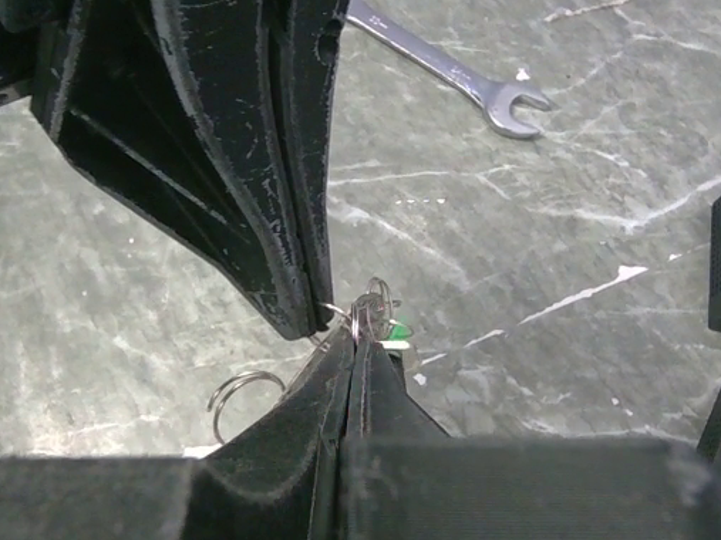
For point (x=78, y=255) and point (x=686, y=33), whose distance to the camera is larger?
point (x=686, y=33)
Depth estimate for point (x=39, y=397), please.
~368mm
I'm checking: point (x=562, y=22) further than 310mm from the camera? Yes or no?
yes
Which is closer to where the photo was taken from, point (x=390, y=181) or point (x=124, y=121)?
point (x=124, y=121)
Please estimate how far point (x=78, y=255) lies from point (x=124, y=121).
~297mm
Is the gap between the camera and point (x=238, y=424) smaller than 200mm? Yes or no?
no
